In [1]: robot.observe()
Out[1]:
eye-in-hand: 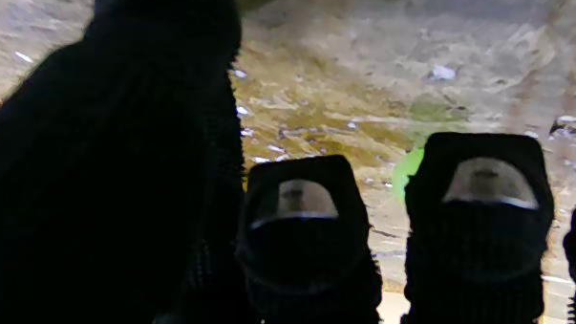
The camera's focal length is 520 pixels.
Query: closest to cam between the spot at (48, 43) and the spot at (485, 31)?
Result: spot at (485, 31)
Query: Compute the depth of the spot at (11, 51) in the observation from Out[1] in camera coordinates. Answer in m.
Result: 0.165
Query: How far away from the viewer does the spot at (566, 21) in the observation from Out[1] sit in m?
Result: 0.081
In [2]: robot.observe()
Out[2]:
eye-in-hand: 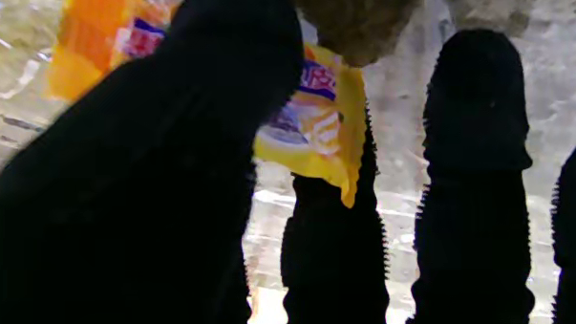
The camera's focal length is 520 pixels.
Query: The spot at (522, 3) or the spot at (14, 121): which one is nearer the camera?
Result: spot at (522, 3)
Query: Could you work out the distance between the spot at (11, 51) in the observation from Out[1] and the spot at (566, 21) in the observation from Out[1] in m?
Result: 0.155
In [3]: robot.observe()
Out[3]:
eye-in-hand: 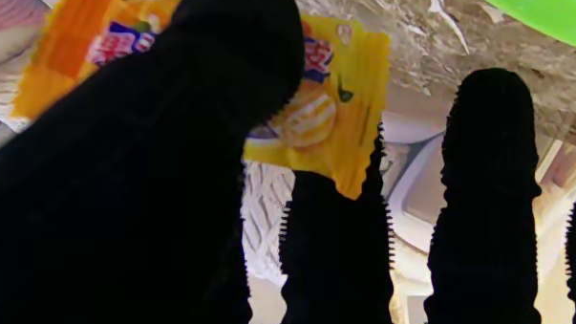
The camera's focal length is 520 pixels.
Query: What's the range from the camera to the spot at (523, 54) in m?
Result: 0.315
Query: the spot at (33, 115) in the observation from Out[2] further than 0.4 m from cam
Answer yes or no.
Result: No
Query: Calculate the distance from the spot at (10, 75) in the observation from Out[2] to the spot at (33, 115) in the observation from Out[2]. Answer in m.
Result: 0.029
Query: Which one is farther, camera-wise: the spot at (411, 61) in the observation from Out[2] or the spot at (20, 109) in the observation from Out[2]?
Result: spot at (20, 109) in the observation from Out[2]
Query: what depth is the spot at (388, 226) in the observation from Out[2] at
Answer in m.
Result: 0.227
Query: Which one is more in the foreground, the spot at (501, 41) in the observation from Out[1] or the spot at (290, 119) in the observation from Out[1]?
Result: spot at (501, 41) in the observation from Out[1]
